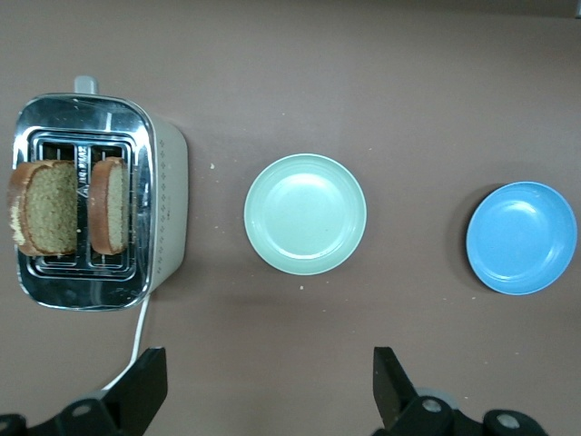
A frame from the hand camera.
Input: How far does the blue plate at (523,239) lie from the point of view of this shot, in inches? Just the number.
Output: 24.1
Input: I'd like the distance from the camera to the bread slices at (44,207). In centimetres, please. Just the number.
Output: 37.3
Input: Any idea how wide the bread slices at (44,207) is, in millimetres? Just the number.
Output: 74
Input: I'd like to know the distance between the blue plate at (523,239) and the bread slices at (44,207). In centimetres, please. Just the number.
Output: 71.1
